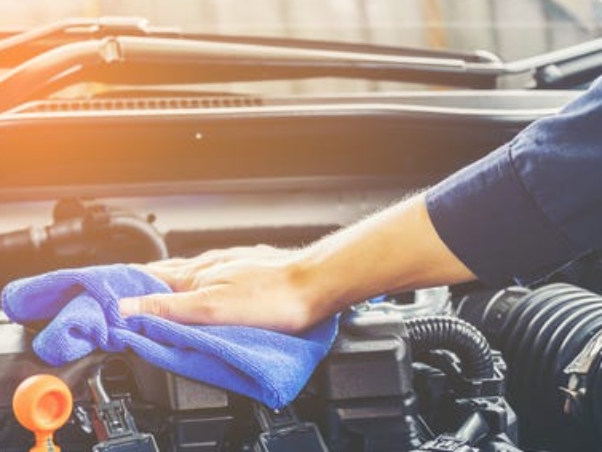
**Question:** Give the true size of the folded cleaning cloth at pixel (160, 336) along its longest axis. Roughly is fine. Say it as you would aloud.
**Answer:** Twenty-four centimetres

**Question:** distance from the air intake hose at pixel (588, 390) to the rubber hose at pixel (27, 241)? Roughly is fine. Say it as you would aloud.
**Answer:** Fifty-eight centimetres

**Question:** Tell me which of the rubber hose at pixel (27, 241) and the rolled-up sleeve cuff at pixel (497, 222) sits nearer to the lens.
**Answer:** The rolled-up sleeve cuff

**Question:** depth of the folded cleaning cloth at pixel (160, 336)
Roughly is fine. Say it as you would aloud.
**Answer:** One hundred thirteen centimetres

